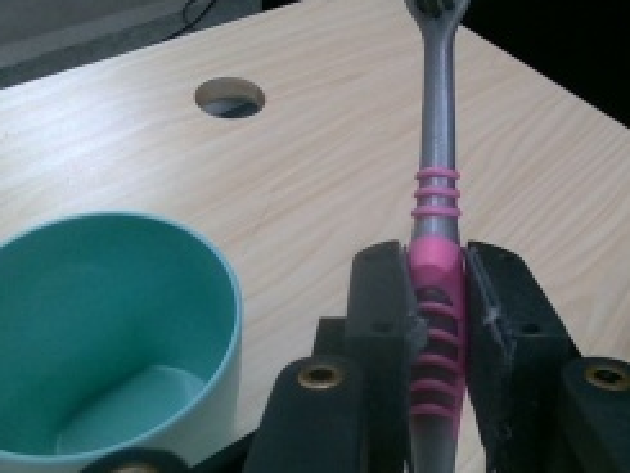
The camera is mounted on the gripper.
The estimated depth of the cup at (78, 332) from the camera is 228 millimeters.
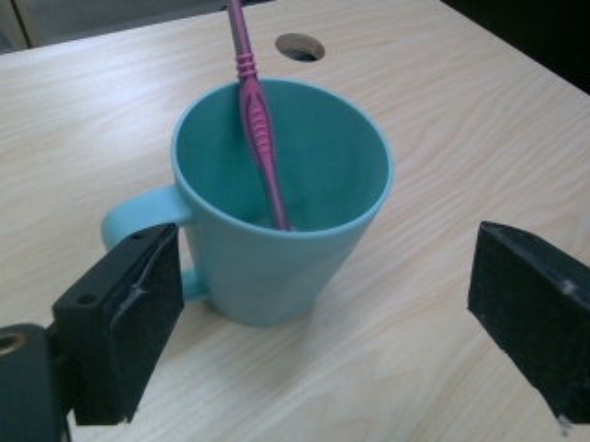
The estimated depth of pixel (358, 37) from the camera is 421 millimeters.
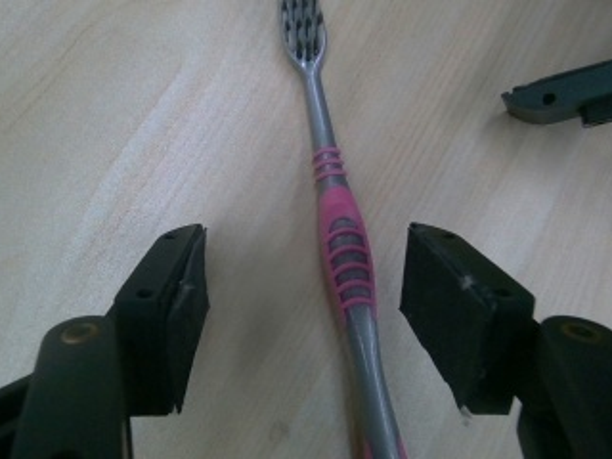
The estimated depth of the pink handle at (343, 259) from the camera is 116 millimeters.
